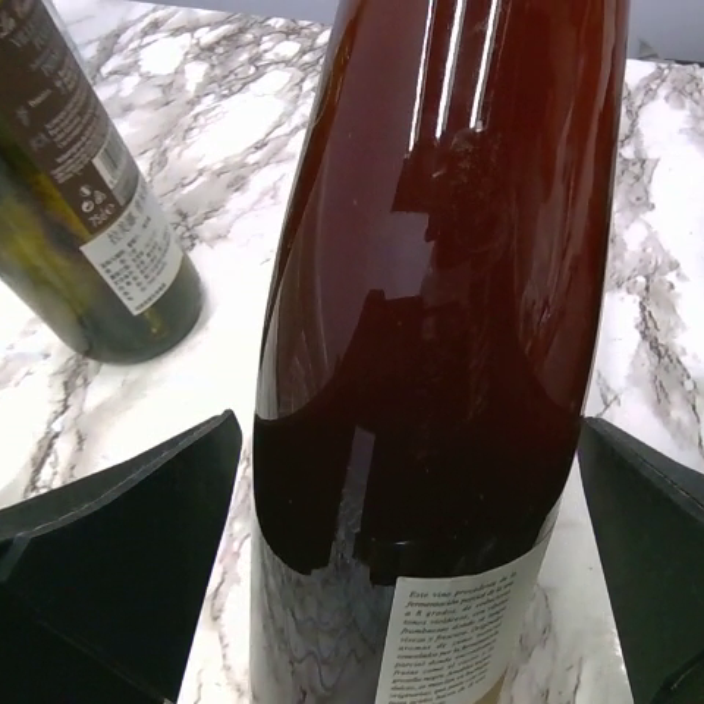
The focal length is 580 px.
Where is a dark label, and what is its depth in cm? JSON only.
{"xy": [19, 62], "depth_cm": 17.9}
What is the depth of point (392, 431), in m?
0.10
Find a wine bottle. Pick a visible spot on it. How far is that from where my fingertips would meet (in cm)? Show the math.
Where the fingertips would meet: pixel (406, 432), depth ≈ 14.9 cm
Wine bottle: pixel (430, 333), depth ≈ 9.6 cm
Ahead = object depth - fingertip depth = 9.6 - 14.9 = -5.3 cm
Right of the fingertips ≈ 0.6 cm
Down from the fingertips ≈ -2.3 cm
Total distance = √(ahead² + right² + down²) = √((-5.3)² + 0.6² + (-2.3)²) = 5.8 cm
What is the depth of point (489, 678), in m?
0.13
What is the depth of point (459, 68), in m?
0.09
